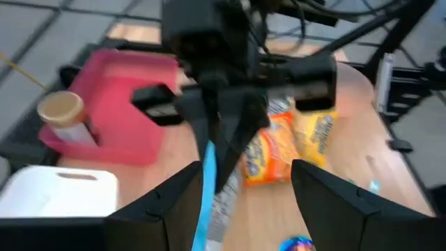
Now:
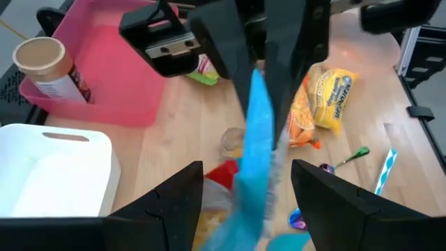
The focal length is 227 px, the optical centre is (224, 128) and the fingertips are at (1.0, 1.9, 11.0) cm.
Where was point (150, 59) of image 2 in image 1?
[150, 116]
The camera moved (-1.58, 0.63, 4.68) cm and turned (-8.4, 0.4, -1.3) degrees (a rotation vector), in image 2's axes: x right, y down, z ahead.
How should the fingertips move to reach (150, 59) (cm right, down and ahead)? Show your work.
In image 1: (150, 116)
Lens distortion: small
Without the rotation = (150, 116) rotated by (8.4, -0.4, 1.3) degrees = (147, 80)
Disparity in y = 80 − 59 = 21 px
Pixels from centre = 80 − 128 = -48 px
Depth = (focal length × move down − pixels from centre × move ahead) ÷ disparity = (227 × 0.63 − (-48) × 4.68) ÷ 21 = (143.01 − (-224.64)) ÷ 21 = 367.65 ÷ 21 = 17.5 cm
Right of the camera = (x − centre x) × depth ÷ focal length = (150 − 224) × 17.5 ÷ 227 = -5.7 cm
Down from the camera = (y − centre y) × depth ÷ focal length = (59 − 128) × 17.5 ÷ 227 = -5.3 cm
Offset = (right, down, depth) − fingertips = (-5.7, -5.3, 17.5) − (1.0, 1.9, 11.0) = (-6.7, -7.2, 6.5) cm
If I closed now, would that point be between the fingertips? no
